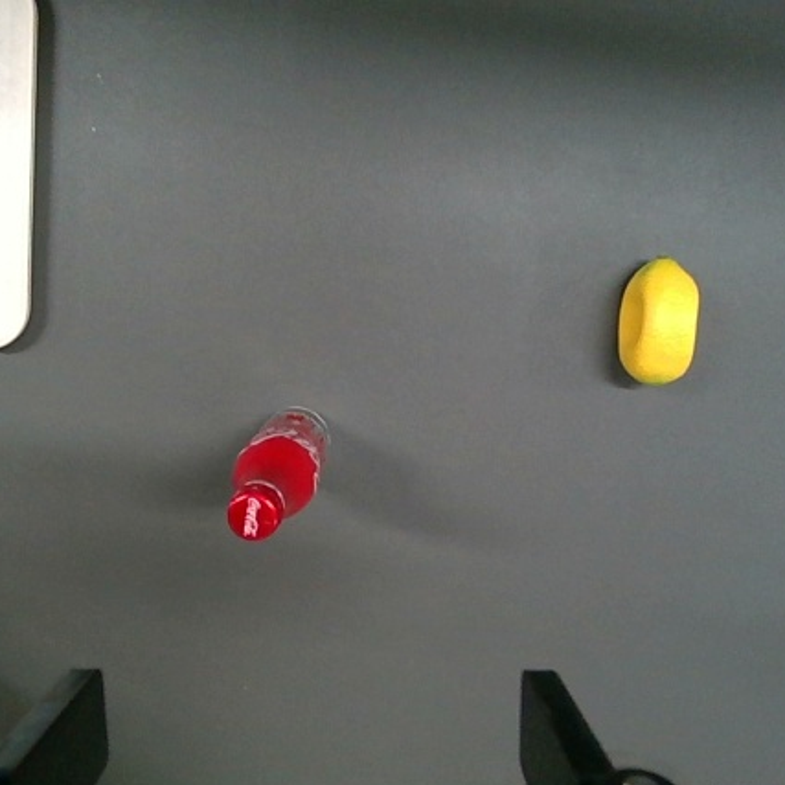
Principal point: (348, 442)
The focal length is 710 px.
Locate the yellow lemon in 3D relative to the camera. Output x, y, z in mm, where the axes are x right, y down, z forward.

(205, -80, 470)

